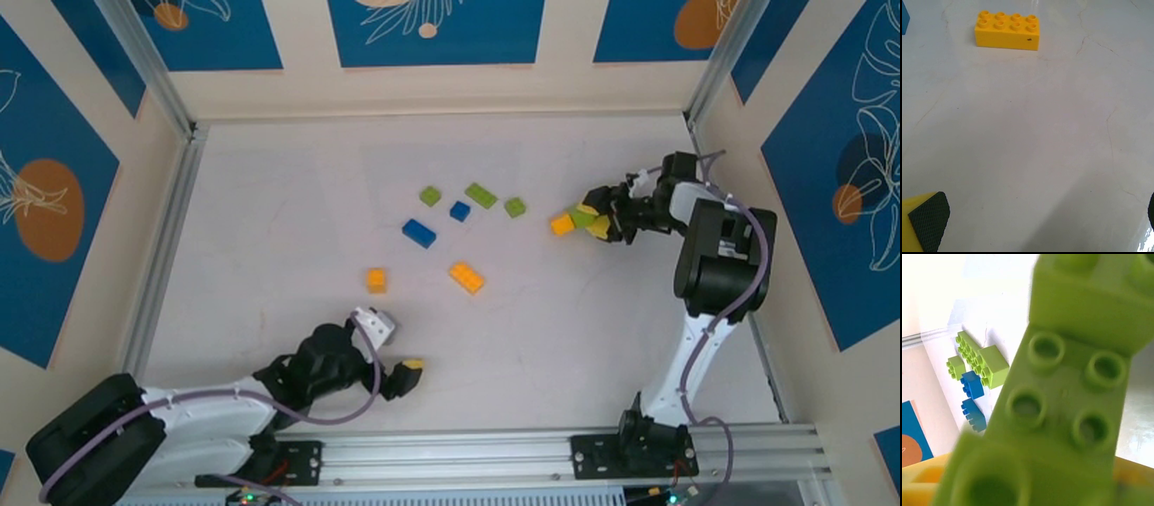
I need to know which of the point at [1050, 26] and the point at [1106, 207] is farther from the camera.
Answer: the point at [1050, 26]
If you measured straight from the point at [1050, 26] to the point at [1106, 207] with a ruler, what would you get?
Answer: ~20.9 cm
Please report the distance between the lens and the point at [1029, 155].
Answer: ~15.4 cm
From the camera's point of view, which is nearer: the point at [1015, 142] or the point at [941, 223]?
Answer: the point at [941, 223]
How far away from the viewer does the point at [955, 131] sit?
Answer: ~16.1 cm
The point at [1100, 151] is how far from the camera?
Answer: ~15.9 cm
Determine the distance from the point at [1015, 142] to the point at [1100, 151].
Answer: ~6.7 cm
